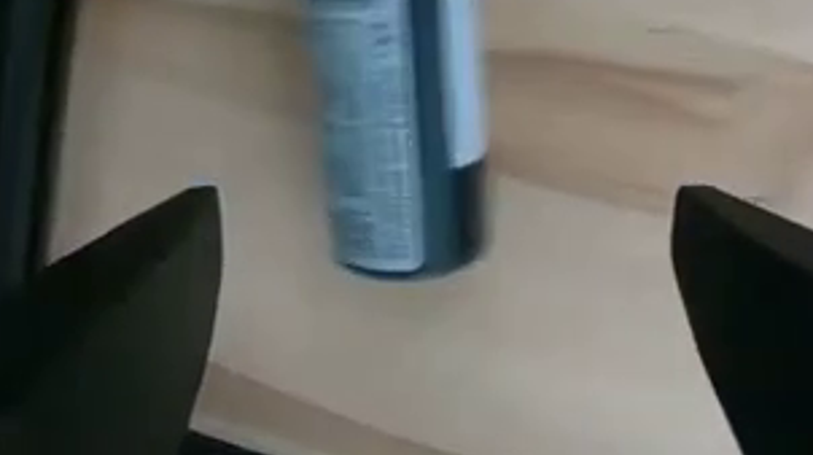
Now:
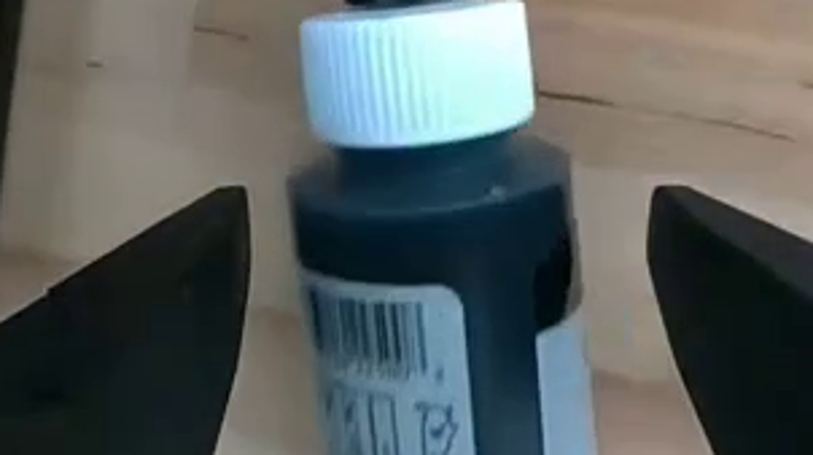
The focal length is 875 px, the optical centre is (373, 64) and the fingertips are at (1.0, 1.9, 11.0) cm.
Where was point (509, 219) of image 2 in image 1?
out of view
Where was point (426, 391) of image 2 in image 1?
[377, 17]
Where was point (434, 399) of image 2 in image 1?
[382, 21]
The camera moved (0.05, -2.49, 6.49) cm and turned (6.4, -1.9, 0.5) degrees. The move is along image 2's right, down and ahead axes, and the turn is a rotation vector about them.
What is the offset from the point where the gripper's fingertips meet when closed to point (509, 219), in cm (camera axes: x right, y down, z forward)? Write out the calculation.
In image 1: out of view, so can't triangulate
Estimated depth ~ 8.8 cm
Right of the camera = (x - centre x) * depth / focal length = (509 - 373) * 8.8 / 875 = 1.4 cm
Down from the camera = (y - centre y) * depth / focal length = (219 - 64) * 8.8 / 875 = 1.6 cm
From the fingertips = (right, down, depth) - fingertips = (1.4, 1.6, 8.8) - (1.0, 1.9, 11.0) = (0.4, -0.3, -2.2) cm
Would the fingertips close on that exact spot? maybe
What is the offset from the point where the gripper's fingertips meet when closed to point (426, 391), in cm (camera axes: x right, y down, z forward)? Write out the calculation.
In image 1: (377, 17)
Lens distortion: small
With the camera's turn undone = (377, 17) rotated by (-6.4, 1.9, -0.5) degrees = (406, 115)
Shift in y = 115 - 391 = -276 px
Pixels from centre = 115 - 64 = 51 px
Depth = (focal length * move down - pixels from centre * move ahead) / shift = (875 * (-2.49) - 51 * 6.49) / (-276) = (-2178.75 - 330.99) / (-276) = -2509.74 / (-276) = 9.1 cm
Right of the camera = (x - centre x) * depth / focal length = (426 - 373) * 9.1 / 875 = 0.6 cm
Down from the camera = (y - centre y) * depth / focal length = (391 - 64) * 9.1 / 875 = 3.4 cm
From the fingertips = (right, down, depth) - fingertips = (0.6, 3.4, 9.1) - (1.0, 1.9, 11.0) = (-0.4, 1.5, -1.9) cm
Would the fingertips close on that exact spot? yes
